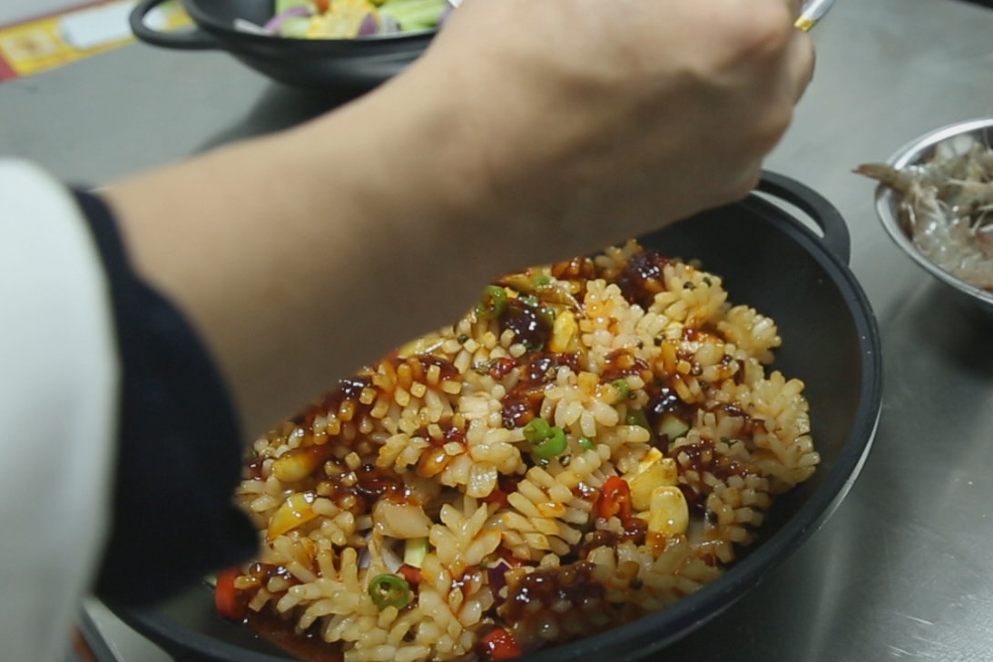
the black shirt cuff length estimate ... 10.3 centimetres
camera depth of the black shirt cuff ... 31.7 centimetres
